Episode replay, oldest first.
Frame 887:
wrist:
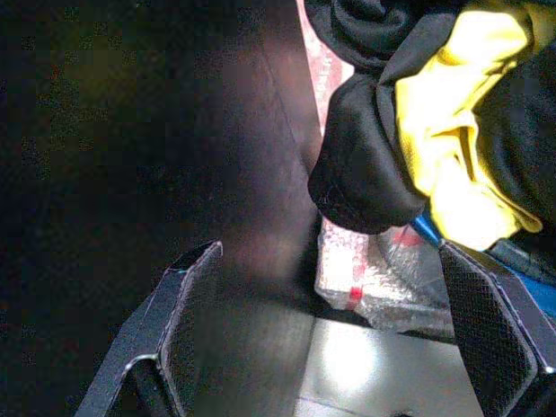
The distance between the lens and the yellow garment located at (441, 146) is 6.5 inches.
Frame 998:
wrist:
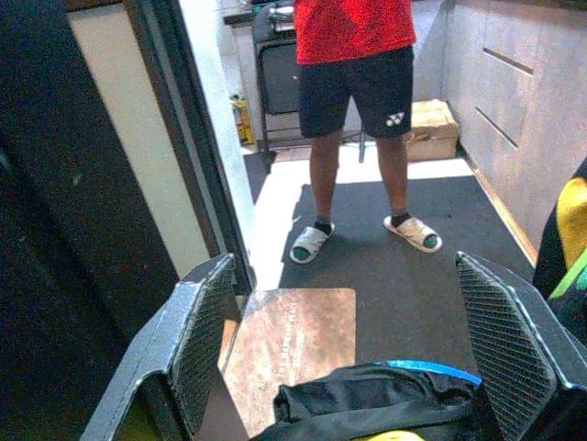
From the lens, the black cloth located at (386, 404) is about 14.7 inches away.
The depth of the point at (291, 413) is 14.2 inches.
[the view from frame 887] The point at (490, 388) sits 3.1 inches from the camera.
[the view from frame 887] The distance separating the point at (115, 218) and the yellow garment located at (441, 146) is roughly 5.7 inches.
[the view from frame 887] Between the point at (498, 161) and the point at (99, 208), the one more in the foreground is the point at (99, 208).
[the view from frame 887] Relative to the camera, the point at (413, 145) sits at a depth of 6.8 inches.
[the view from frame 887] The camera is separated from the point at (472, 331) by 3.5 inches.
